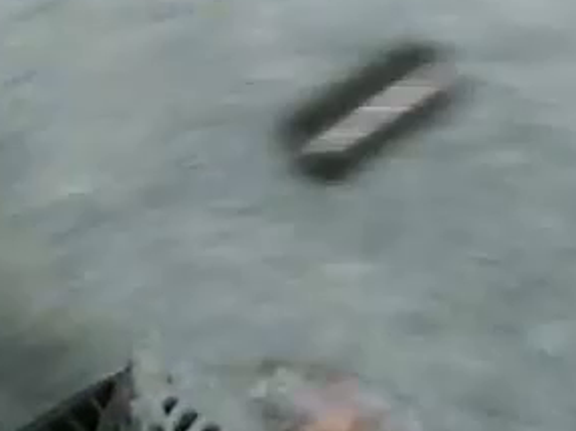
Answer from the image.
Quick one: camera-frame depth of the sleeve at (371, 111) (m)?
Its depth is about 0.203 m.
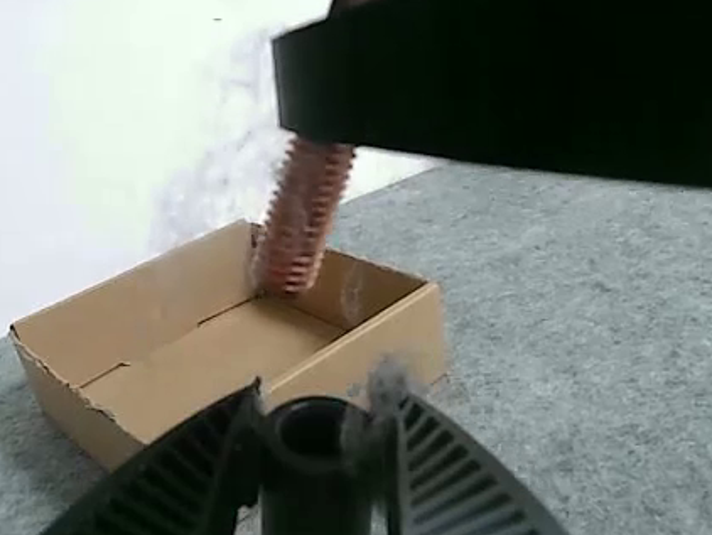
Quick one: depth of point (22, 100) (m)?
Its depth is about 0.442 m.
